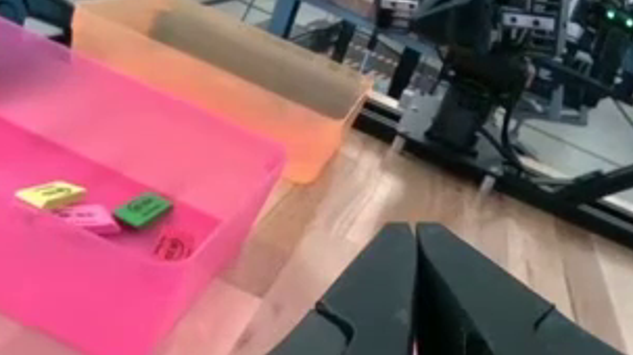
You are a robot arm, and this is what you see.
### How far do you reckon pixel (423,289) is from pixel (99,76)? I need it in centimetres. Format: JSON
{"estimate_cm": 43.7}

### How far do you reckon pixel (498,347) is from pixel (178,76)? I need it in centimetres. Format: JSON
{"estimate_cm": 54.7}

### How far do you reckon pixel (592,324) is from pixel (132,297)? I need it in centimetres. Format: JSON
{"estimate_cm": 38.8}

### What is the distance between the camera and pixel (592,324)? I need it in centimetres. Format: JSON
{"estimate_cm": 54.2}

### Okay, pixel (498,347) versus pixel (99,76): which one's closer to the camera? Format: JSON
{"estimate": "pixel (498,347)"}

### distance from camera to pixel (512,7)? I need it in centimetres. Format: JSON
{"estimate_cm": 59.0}

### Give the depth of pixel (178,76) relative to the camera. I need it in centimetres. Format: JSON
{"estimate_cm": 58.6}

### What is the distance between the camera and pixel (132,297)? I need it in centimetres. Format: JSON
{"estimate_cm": 31.3}

